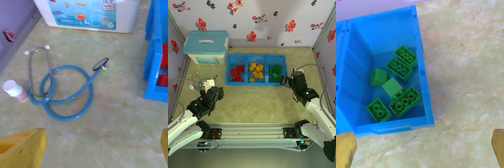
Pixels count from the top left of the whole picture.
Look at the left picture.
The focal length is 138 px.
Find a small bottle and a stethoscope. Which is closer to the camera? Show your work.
Small bottle: pixel (15, 90), depth ≈ 27.0 cm
Stethoscope: pixel (69, 66), depth ≈ 34.3 cm
Depths: 27.0 < 34.3
Answer: small bottle
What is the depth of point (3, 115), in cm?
29.2
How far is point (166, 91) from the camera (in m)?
0.236
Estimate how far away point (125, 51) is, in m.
0.368
